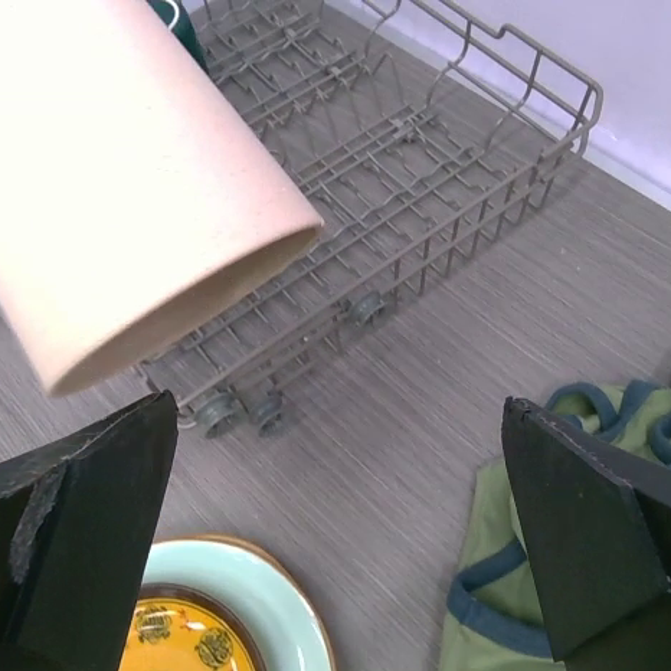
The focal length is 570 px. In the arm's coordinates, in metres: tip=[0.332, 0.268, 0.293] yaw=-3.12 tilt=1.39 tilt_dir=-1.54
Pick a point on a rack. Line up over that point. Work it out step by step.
Rack: pixel (412, 187)
Where the gripper would land: (354, 568)
Gap right in the picture: about 0.055 m
Gap up in the picture: about 0.337 m
Picture right, in the arm's axes = (cos(yaw), sin(yaw)) = (cos(-3.12), sin(-3.12)) = (-1.000, -0.022)
Picture up, in the arm's axes = (-sin(yaw), cos(yaw)) = (0.022, -1.000)
Move = gap right * picture right + gap up * picture up = 0.055 * (-1.000, -0.022) + 0.337 * (0.022, -1.000) = (-0.048, -0.338) m
Goal = tip + move = (0.332, 0.268) + (-0.048, -0.338) = (0.284, -0.070) m
Length of the move = sqrt((-0.048)^2 + (-0.338)^2) = 0.341 m
Lined up already (within 0.02 m)? 0.341 >= 0.02, so no
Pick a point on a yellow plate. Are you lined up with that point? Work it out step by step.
Yellow plate: pixel (189, 644)
Where the gripper would land: (354, 568)
Gap right in the picture: about -0.101 m
Gap up in the picture: about -0.049 m
Picture right, in the arm's axes = (cos(yaw), sin(yaw)) = (cos(-3.12), sin(-3.12)) = (-1.000, -0.022)
Picture up, in the arm's axes = (-sin(yaw), cos(yaw)) = (0.022, -1.000)
Move = gap right * picture right + gap up * picture up = -0.101 * (-1.000, -0.022) + (-0.049) * (0.022, -1.000) = (0.100, 0.051) m
Goal = tip + move = (0.332, 0.268) + (0.100, 0.051) = (0.432, 0.319) m
Length of the move = sqrt(0.100^2 + 0.051^2) = 0.112 m
Lined up (within 0.02 m)? 0.112 >= 0.02, so no
